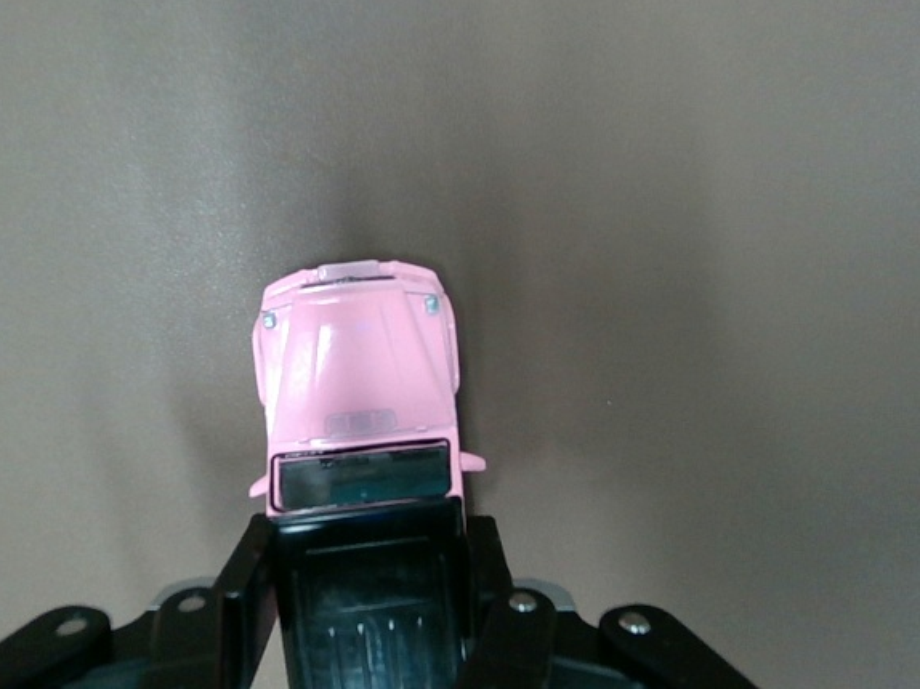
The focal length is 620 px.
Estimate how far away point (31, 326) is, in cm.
16.9
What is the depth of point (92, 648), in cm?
10.5
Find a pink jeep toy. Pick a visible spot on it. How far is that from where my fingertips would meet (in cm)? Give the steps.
Where the fingertips would meet: at (373, 546), depth ~ 16.4 cm
Pink jeep toy: at (355, 337), depth ~ 15.1 cm
Forward = object depth - fingertip depth = 15.1 - 16.4 = -1.3 cm
Right of the fingertips ~ -0.3 cm
Down from the fingertips ~ -5.6 cm
Straight-line distance = sqrt(forward**2 + right**2 + down**2) = sqrt((-1.3)**2 + (-0.3)**2 + (-5.6)**2) = 5.8 cm
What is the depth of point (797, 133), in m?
0.18
